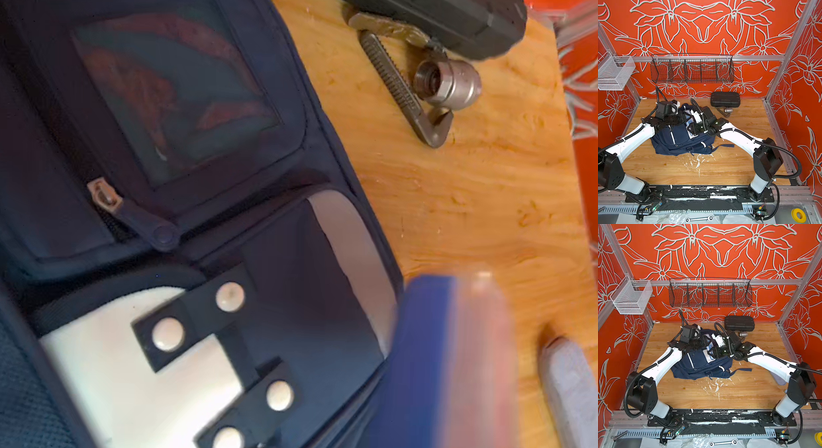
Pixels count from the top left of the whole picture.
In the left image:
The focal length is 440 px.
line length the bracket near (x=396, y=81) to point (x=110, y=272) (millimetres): 292
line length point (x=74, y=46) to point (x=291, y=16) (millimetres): 184
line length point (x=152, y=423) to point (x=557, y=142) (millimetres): 597
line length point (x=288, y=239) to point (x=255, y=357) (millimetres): 63
